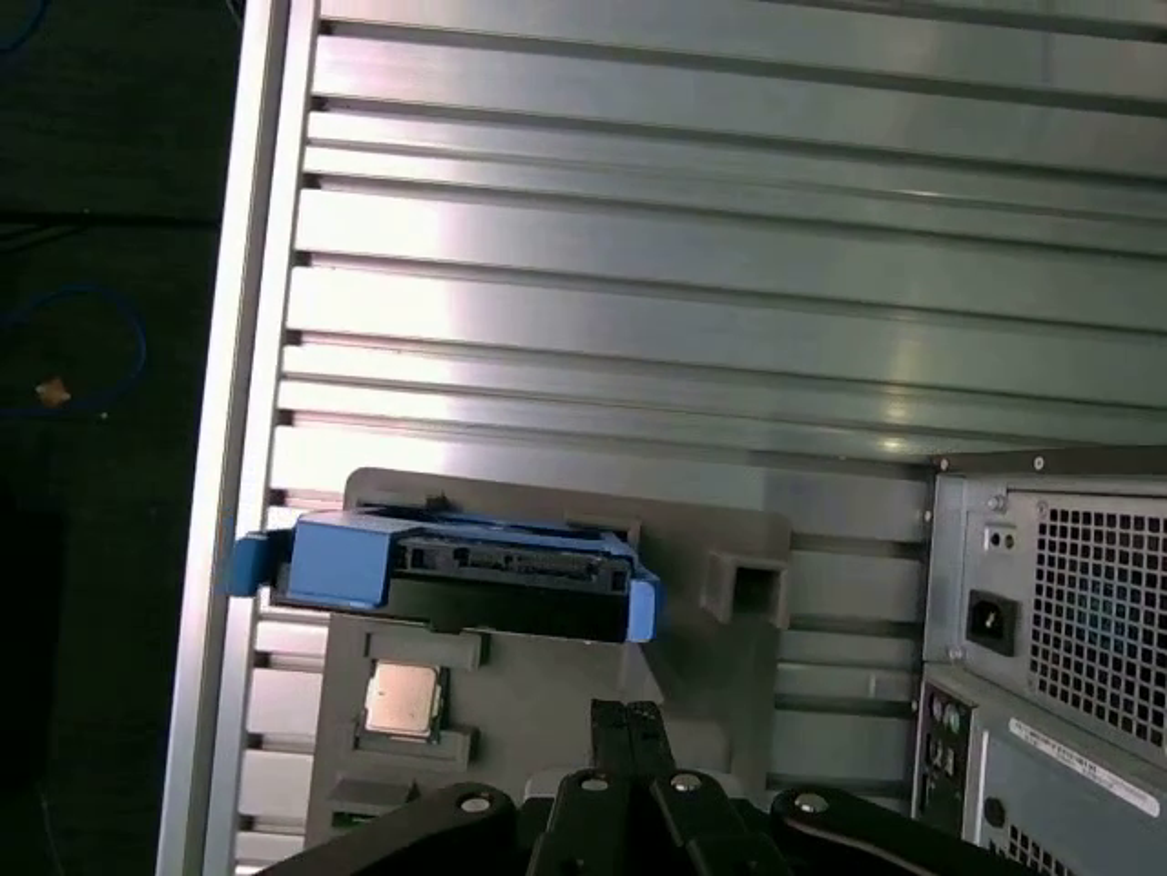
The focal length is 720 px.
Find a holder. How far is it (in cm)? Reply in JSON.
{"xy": [547, 665], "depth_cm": 34.5}
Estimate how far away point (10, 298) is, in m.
1.172
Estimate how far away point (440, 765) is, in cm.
33.2
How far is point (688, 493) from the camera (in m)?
0.355
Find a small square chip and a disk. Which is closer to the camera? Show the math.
Small square chip: at (403, 696), depth ≈ 33.4 cm
Disk: at (445, 572), depth ≈ 20.0 cm
Comparison: 20.0 < 33.4
Closer: disk
